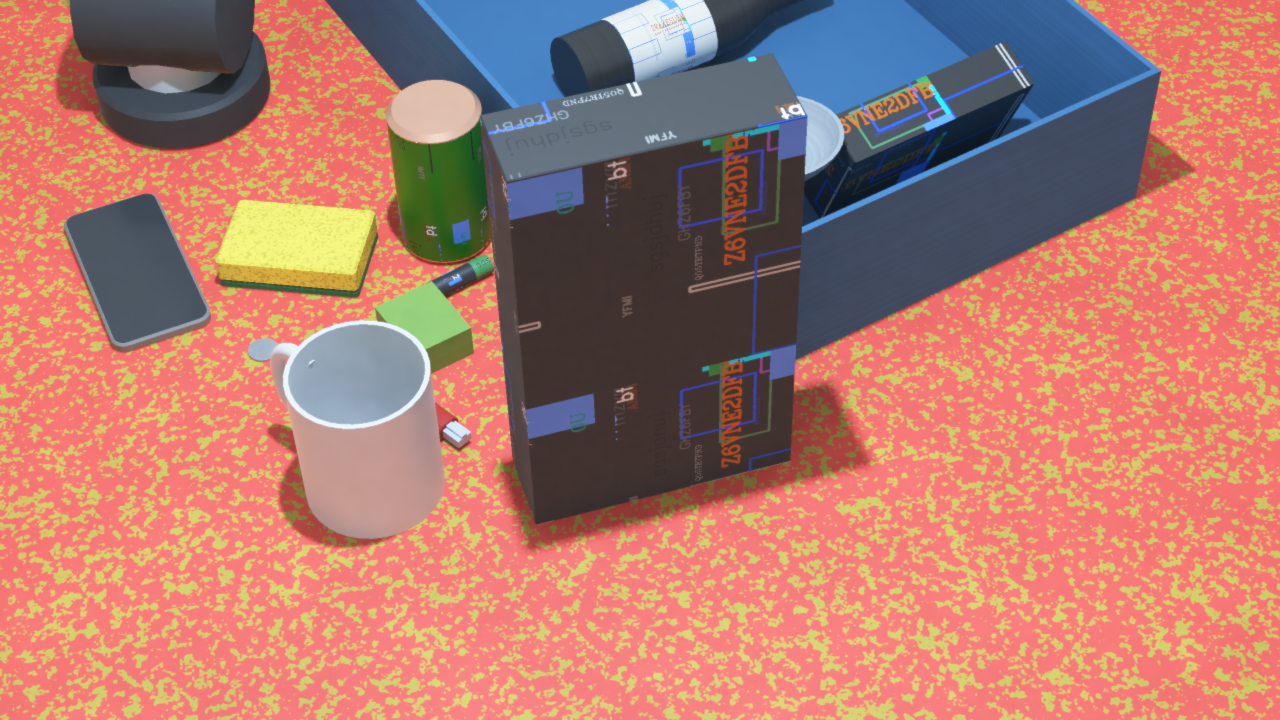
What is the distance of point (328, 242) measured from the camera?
60.06 inches

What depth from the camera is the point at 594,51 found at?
5.298ft

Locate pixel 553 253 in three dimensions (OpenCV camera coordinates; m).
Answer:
(-0.049, -0.060, 1.211)

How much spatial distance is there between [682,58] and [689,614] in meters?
0.504

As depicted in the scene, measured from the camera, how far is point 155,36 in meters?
1.574

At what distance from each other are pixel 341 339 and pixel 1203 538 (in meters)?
0.562

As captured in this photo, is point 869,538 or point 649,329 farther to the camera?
point 869,538

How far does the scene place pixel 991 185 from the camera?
146.9 cm

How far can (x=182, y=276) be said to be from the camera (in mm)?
1530

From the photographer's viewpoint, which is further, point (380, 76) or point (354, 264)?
point (380, 76)

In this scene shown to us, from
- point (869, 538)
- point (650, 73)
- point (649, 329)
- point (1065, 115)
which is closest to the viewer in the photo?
point (649, 329)

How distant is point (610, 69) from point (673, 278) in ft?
1.328

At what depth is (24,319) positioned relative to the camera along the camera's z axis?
4.972ft

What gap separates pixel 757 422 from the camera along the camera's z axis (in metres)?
1.373

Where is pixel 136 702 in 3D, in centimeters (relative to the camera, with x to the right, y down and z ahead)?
(-30.4, 20.7, 129.2)

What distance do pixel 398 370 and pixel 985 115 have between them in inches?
18.57

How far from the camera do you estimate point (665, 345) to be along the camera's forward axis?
1294 mm
